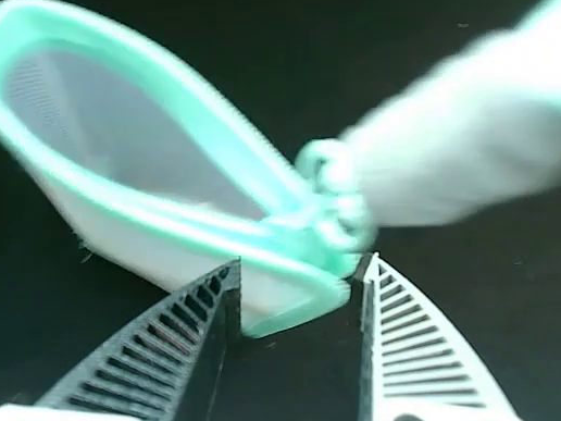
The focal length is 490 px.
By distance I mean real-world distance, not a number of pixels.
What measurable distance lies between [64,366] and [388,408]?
24.2 cm

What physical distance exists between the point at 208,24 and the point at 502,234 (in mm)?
259

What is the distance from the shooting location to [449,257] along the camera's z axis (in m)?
0.35

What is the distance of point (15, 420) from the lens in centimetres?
7.3

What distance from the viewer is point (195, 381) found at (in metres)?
0.10

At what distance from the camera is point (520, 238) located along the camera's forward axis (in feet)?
1.21

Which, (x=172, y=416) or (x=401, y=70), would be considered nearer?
(x=172, y=416)

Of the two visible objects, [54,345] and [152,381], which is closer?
[152,381]

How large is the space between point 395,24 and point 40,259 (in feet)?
0.98

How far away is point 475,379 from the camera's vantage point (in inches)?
3.47

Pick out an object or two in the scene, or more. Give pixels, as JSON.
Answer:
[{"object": "teal strap", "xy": [482, 127]}, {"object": "pouch", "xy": [146, 175]}]

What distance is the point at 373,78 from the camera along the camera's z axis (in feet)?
1.20

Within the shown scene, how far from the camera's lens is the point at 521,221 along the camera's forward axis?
1.217ft

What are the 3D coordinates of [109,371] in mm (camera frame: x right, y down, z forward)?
(-31, 29, 90)

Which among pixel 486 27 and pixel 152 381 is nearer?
pixel 152 381

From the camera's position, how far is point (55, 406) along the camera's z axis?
0.08 meters

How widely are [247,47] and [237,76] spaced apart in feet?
0.08

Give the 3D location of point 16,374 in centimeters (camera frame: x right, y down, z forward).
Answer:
(-14.1, 8.8, 26.6)
